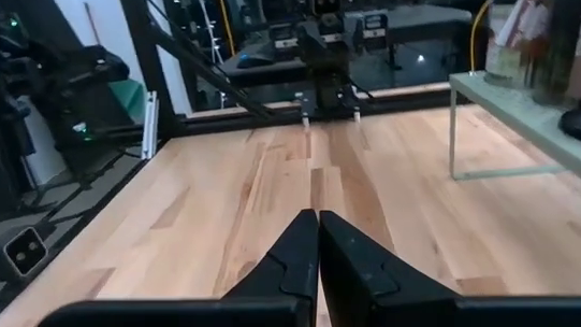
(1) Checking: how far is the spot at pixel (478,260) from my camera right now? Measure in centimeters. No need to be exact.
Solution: 33 centimetres
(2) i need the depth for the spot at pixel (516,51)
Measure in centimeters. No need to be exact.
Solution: 32 centimetres
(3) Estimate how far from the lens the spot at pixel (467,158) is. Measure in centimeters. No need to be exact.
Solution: 51 centimetres
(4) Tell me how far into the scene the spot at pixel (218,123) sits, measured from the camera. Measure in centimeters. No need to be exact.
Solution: 79 centimetres
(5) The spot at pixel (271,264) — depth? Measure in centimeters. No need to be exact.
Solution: 7 centimetres
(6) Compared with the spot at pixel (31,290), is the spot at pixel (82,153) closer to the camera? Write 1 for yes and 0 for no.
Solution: 0
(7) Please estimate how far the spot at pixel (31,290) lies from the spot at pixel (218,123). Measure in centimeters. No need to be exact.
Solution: 48 centimetres
